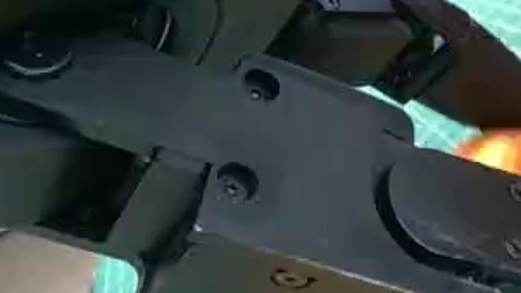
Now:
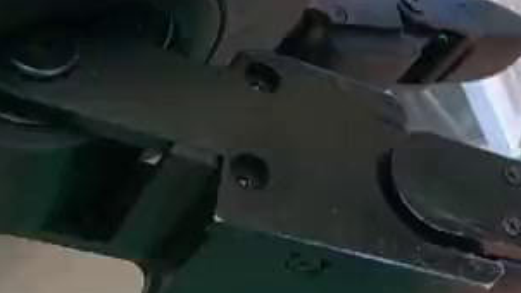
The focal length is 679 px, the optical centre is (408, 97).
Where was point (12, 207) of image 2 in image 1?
on the gripper
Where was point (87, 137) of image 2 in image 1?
on the gripper
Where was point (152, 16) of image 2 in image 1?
on the gripper
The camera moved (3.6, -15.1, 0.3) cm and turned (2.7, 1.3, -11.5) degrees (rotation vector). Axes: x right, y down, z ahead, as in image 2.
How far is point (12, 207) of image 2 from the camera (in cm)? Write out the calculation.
Same point in image 1: it moves with the camera, so can't triangulate
Depth ≈ 6.3 cm
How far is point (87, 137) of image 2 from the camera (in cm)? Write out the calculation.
Same point in image 1: it moves with the camera, so can't triangulate
Depth ≈ 6.1 cm
